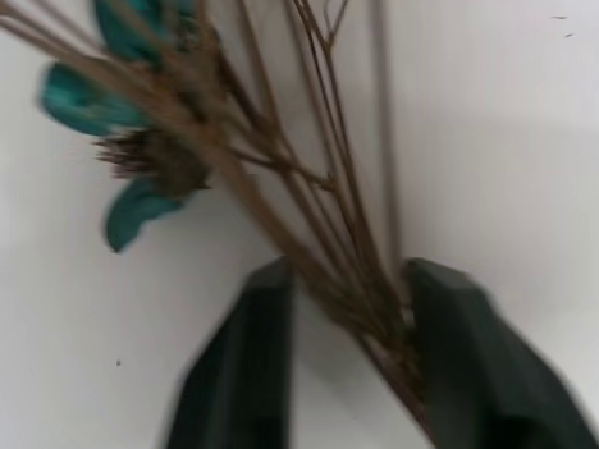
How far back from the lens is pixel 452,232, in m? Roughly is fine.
0.11
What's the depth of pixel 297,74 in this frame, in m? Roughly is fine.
0.11
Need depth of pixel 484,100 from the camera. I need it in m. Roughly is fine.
0.11
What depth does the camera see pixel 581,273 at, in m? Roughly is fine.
0.12
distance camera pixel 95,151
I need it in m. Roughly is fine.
0.10
